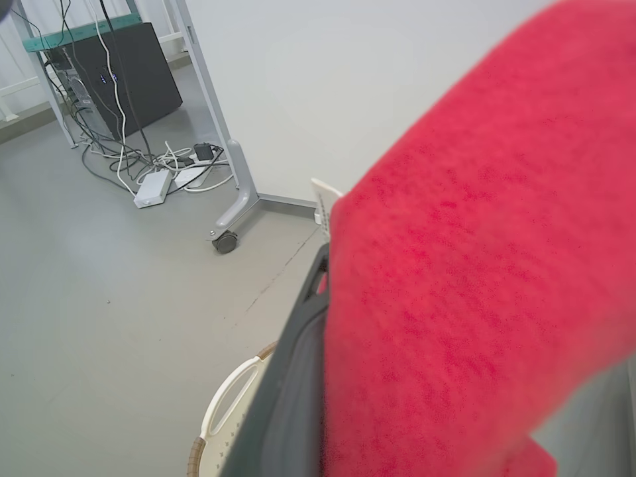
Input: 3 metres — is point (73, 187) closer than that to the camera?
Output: yes
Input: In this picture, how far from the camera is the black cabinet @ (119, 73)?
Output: 1.631 metres
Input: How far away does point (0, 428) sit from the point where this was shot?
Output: 0.630 metres
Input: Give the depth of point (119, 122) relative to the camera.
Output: 1.686 metres
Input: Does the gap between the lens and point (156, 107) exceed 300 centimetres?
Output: no
